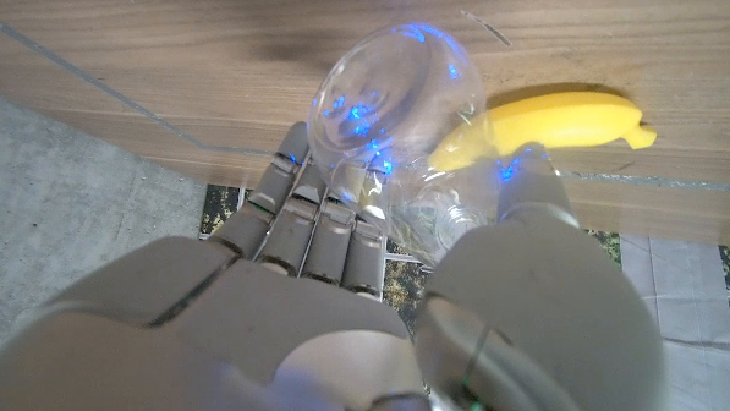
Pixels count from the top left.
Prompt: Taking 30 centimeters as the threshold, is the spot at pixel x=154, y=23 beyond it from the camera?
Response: No

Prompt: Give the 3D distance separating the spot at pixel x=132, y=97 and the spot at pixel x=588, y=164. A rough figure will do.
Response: About 52 centimeters

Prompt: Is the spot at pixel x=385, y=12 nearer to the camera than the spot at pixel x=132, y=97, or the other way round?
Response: The spot at pixel x=385, y=12

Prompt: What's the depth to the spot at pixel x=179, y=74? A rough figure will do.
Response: About 26 centimeters

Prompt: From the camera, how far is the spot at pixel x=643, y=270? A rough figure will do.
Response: About 50 centimeters

